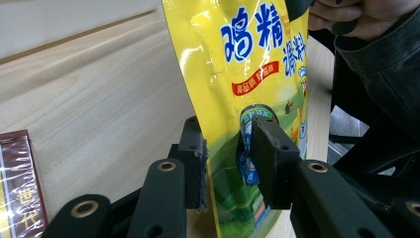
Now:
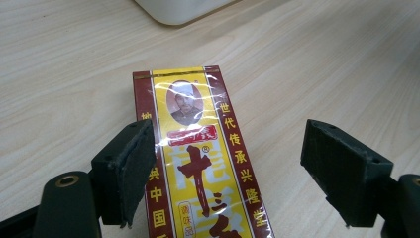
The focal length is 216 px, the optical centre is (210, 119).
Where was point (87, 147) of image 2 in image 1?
out of view
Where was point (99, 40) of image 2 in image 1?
out of view
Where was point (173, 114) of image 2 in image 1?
out of view
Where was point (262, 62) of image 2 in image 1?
[114, 109]
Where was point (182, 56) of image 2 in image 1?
out of view
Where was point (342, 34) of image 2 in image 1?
hidden
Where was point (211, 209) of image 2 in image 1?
out of view
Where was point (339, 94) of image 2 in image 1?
hidden
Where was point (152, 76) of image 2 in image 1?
out of view
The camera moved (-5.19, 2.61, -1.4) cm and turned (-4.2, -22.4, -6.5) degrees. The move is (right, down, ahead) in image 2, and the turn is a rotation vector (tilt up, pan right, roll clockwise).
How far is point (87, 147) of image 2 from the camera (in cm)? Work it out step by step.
Same point in image 1: out of view, so can't triangulate
Estimated depth: about 13.7 cm
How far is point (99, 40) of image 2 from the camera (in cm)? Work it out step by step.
Same point in image 1: out of view, so can't triangulate
Estimated depth: about 17.9 cm
